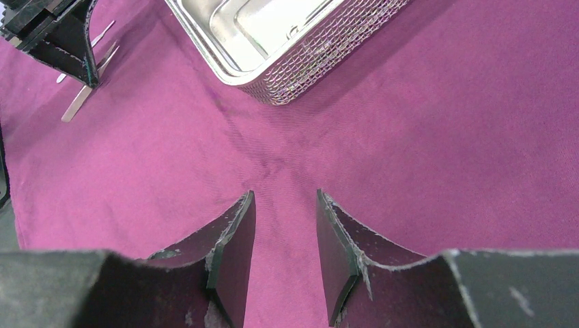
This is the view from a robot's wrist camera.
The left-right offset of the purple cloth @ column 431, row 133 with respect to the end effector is 4 inches to the right.
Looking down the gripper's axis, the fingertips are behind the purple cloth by 3 inches.
